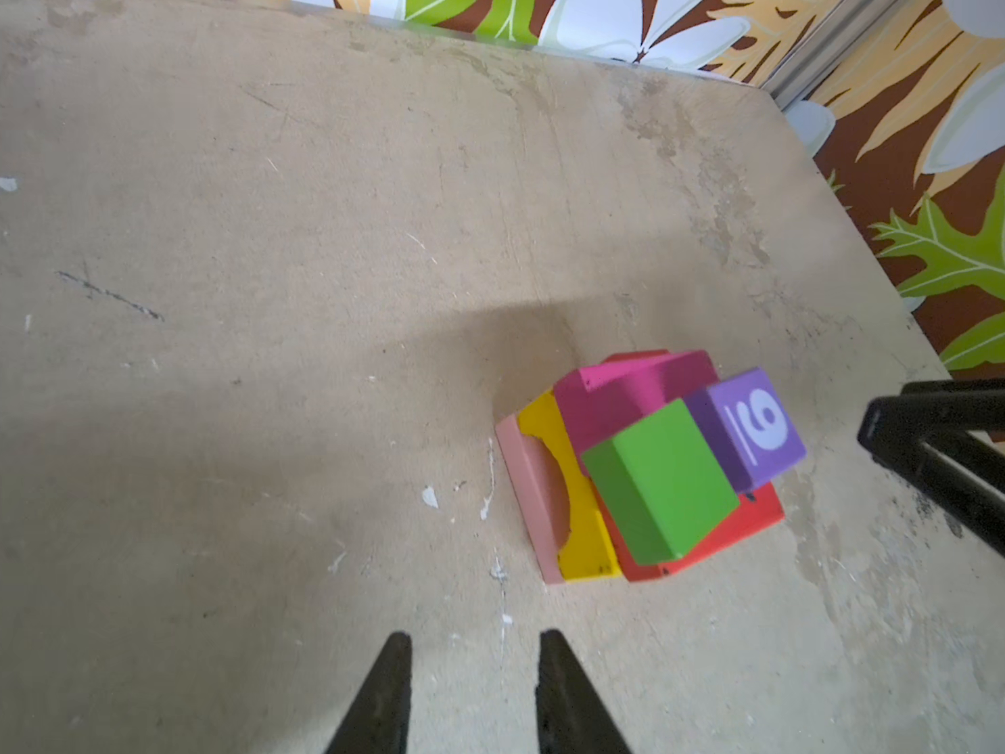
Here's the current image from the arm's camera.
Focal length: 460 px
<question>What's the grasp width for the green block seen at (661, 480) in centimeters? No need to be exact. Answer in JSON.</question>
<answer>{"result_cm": 3}</answer>
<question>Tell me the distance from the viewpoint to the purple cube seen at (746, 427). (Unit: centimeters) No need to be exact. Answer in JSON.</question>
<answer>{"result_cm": 13}</answer>
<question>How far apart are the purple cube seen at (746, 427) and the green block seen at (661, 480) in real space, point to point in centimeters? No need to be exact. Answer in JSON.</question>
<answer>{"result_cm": 4}</answer>
